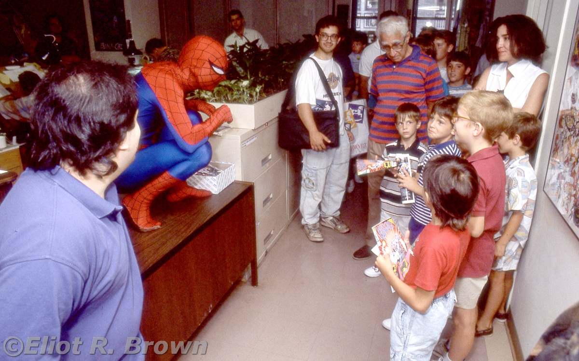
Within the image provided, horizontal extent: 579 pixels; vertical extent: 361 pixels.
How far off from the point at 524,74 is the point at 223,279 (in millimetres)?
1927

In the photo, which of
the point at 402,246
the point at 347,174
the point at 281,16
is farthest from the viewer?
the point at 281,16

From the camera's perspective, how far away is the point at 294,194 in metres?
3.50

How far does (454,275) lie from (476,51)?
4577mm

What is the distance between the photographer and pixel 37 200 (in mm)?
830

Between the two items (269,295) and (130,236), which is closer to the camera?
(130,236)

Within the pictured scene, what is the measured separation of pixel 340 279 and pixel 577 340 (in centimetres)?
225

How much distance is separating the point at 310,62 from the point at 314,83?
0.15 metres

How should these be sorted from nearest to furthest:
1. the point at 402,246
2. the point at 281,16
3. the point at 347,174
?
1. the point at 402,246
2. the point at 347,174
3. the point at 281,16

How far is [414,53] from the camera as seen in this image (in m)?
2.56

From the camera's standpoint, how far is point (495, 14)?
14.3 feet

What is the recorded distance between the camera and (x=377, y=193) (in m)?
2.88

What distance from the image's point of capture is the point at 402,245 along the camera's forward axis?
154 centimetres

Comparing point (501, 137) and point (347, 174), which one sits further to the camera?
point (347, 174)

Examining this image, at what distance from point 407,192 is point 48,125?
1.64 meters

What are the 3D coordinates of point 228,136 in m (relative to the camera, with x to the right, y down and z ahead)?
(-0.38, -0.27, 2.45)

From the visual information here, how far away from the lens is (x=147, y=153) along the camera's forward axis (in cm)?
179

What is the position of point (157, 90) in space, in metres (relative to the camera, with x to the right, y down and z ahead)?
(-0.57, -0.39, 1.69)

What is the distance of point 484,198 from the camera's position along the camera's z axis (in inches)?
60.1

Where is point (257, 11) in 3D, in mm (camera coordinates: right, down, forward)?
(-557, -2986, 6941)

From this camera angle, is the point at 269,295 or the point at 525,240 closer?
the point at 525,240

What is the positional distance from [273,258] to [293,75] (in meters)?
1.36

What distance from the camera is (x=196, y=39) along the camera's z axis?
1871mm
